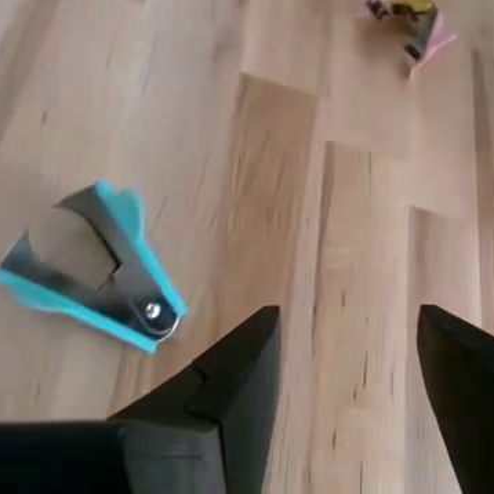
1. how much further forward from fingertips to the teal staple remover located at x=138, y=290
Give it in cm. Return JSON.
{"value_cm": 4.3}
2. Estimate how far the teal staple remover located at x=138, y=290 sits to the left or right of the gripper tips. Give it in cm. Return JSON. Use signs: + is left.
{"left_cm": 7.1}
